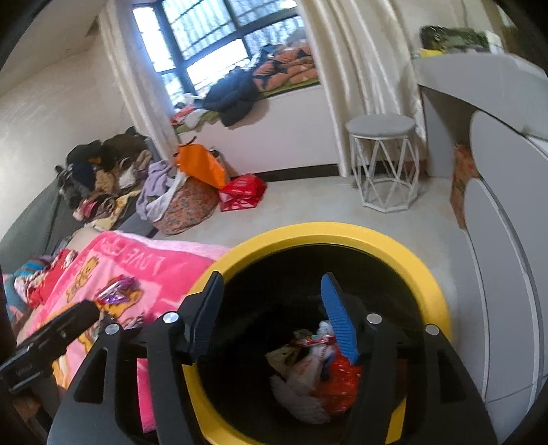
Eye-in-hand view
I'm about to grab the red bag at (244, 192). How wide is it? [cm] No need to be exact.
35 centimeters
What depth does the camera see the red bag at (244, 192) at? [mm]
1480 millimeters
